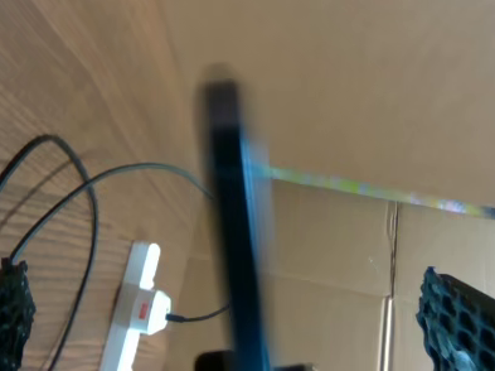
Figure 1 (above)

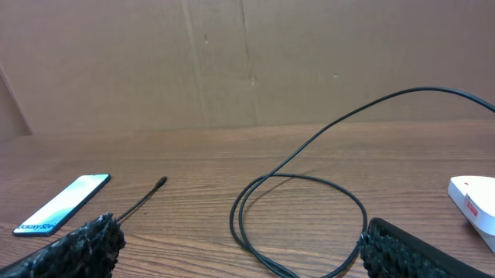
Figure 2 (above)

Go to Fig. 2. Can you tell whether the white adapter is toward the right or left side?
right
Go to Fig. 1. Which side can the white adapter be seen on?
left
